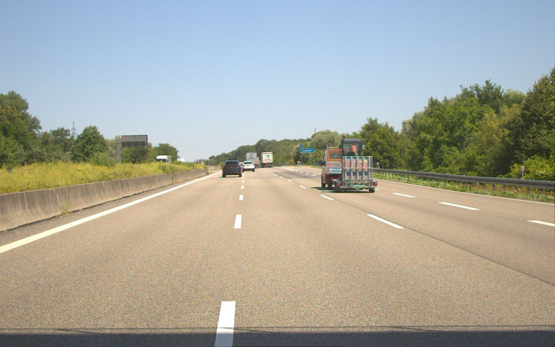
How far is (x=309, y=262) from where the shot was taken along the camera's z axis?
49.7 feet

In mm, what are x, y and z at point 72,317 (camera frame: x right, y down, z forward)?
(-2002, 1443, 9786)

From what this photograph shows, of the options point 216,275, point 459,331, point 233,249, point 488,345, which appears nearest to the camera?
point 488,345

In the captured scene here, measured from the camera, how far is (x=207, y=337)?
28.6 ft

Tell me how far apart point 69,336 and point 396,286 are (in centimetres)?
484

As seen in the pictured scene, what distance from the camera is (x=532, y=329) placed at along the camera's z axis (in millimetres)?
9145

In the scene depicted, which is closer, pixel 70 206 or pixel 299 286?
pixel 299 286

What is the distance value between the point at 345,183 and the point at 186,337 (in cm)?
4233

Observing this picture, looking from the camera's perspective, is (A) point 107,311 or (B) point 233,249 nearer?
(A) point 107,311

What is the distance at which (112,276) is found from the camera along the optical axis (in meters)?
13.3

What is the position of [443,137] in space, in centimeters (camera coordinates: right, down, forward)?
(1337, -259, 7903)

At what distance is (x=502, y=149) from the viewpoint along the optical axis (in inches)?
2413

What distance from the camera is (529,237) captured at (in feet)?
65.8

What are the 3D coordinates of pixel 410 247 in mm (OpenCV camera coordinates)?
(2427, 1384, 17783)

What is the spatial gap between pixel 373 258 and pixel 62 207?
13.2m

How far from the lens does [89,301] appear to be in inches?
430

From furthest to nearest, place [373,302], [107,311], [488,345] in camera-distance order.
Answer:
[373,302] > [107,311] > [488,345]

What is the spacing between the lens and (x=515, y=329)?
9.20 meters

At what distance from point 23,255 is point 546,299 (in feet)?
28.7

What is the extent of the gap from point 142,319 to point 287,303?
1.83 m

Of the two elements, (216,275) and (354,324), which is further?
(216,275)

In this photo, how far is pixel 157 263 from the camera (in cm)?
1491

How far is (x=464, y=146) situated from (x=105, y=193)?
44.5 metres
